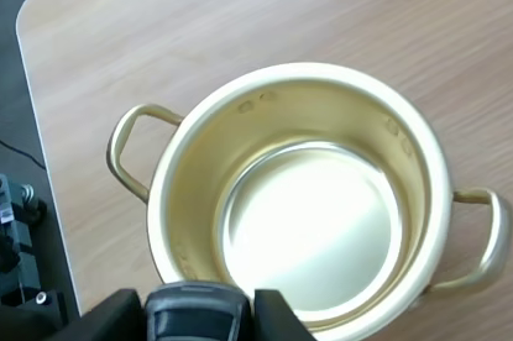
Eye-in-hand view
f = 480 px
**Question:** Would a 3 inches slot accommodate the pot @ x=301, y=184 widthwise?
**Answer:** No

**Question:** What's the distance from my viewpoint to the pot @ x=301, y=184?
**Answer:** 12.6 inches

